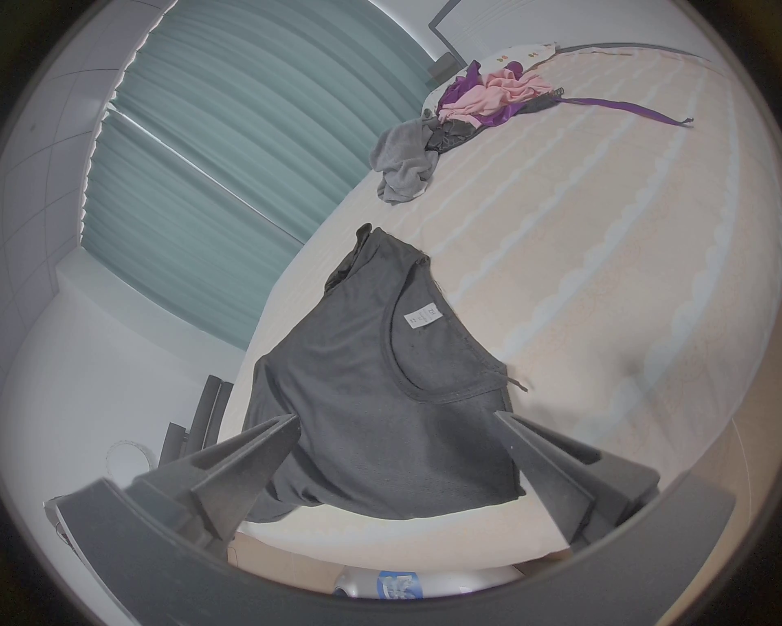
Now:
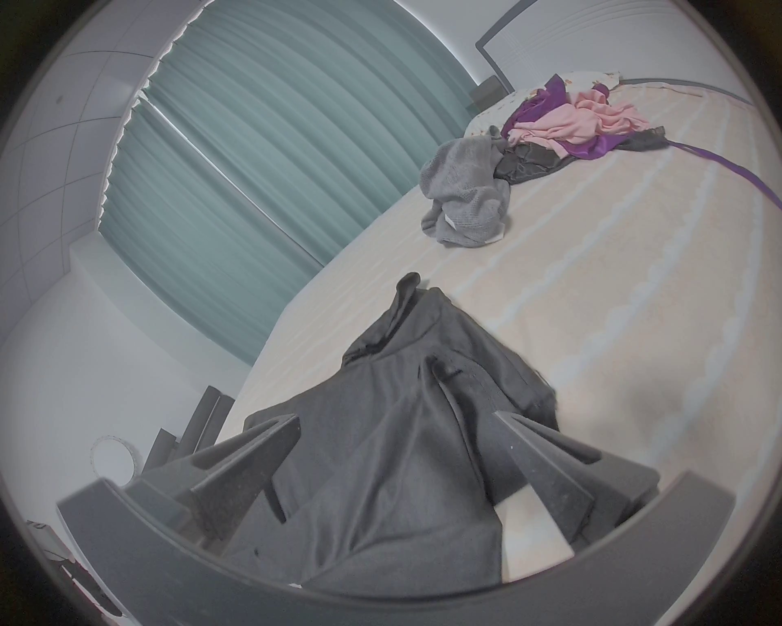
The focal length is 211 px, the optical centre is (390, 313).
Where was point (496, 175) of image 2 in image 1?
[428, 148]
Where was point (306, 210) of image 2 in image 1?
[283, 194]
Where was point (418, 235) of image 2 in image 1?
[376, 200]
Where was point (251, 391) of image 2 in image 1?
[254, 353]
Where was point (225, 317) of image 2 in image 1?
[217, 306]
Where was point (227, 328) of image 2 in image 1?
[219, 317]
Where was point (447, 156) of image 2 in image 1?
[386, 140]
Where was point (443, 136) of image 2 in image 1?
[404, 112]
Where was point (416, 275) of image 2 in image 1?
[369, 225]
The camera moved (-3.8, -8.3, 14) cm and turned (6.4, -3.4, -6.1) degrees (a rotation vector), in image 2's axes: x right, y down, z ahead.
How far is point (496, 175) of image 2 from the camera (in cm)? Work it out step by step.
In image 1: (428, 148)
Lens distortion: too large to triangulate
Depth by eye ≈ 32.0 cm
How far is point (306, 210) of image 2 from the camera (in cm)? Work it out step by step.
In image 1: (283, 194)
Lens distortion: too large to triangulate
Depth by eye ≈ 134.5 cm
